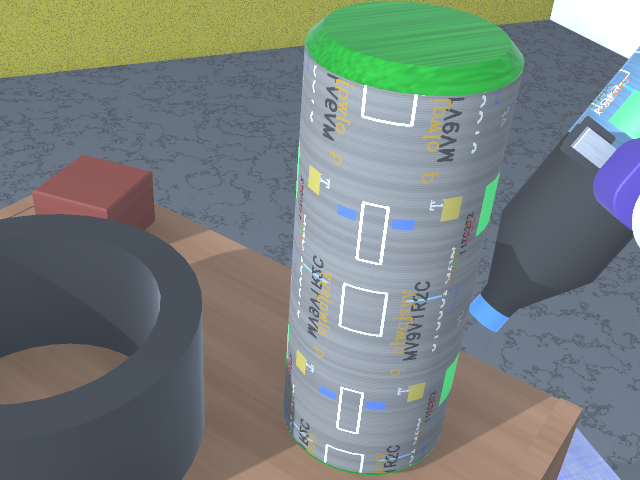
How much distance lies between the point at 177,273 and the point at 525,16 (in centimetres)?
436.3

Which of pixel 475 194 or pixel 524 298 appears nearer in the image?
pixel 475 194

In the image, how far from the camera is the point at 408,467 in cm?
24.1

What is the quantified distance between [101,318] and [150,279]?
0.04 metres

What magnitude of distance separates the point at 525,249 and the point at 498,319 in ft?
0.22

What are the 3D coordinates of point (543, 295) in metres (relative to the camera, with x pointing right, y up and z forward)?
(0.171, -0.043, 0.596)

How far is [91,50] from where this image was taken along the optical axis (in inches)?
130.27

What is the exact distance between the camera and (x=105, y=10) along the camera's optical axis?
324.5 centimetres

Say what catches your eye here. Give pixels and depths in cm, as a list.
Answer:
- can (390, 223): 18.6 cm

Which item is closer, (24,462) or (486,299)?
(24,462)

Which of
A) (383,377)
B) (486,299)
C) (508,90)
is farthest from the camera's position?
(486,299)

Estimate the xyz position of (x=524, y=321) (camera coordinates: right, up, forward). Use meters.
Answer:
(0.559, -0.223, 2.124)

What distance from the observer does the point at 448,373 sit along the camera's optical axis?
0.748 ft

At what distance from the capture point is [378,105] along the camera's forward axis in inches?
6.72

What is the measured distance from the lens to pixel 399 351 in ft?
0.69

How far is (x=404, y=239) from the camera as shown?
0.19 m

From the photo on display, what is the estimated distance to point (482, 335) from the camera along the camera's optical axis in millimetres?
2063

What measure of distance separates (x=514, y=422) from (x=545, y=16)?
442.5 centimetres
